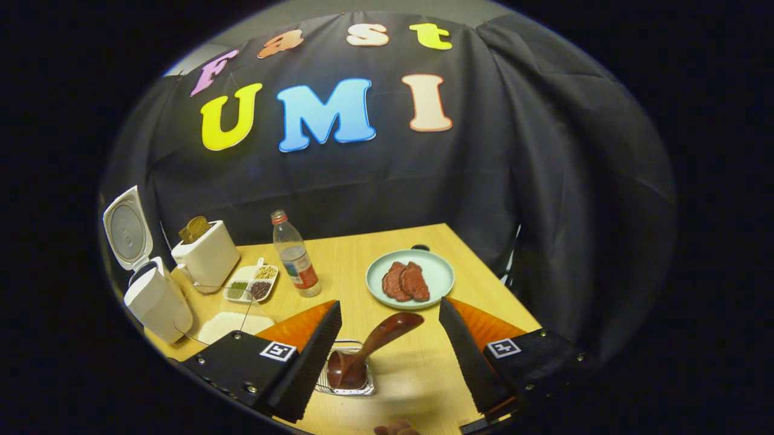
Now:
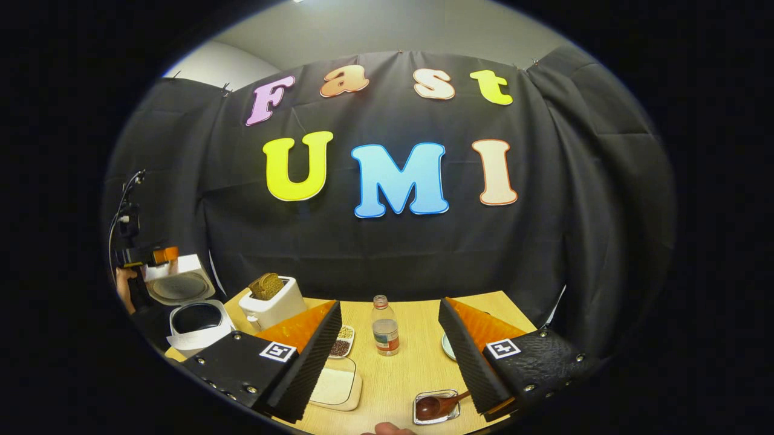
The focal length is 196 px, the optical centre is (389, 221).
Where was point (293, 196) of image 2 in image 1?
[223, 144]
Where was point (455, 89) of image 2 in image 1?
[389, 38]
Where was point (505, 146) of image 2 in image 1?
[439, 80]
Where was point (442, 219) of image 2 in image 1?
[369, 146]
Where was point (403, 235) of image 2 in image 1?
[330, 166]
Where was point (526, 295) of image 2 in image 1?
[478, 233]
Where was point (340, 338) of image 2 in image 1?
[263, 280]
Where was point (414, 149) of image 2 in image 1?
[339, 85]
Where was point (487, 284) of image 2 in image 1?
[427, 216]
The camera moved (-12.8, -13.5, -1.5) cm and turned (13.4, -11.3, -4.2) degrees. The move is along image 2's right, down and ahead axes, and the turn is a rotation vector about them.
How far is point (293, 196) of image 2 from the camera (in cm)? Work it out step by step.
In image 1: (223, 144)
Lens distortion: too large to triangulate
Estimated depth ≈ 73.5 cm
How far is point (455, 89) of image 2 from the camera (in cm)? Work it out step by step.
In image 1: (389, 38)
Lens distortion: too large to triangulate
Estimated depth ≈ 69.6 cm
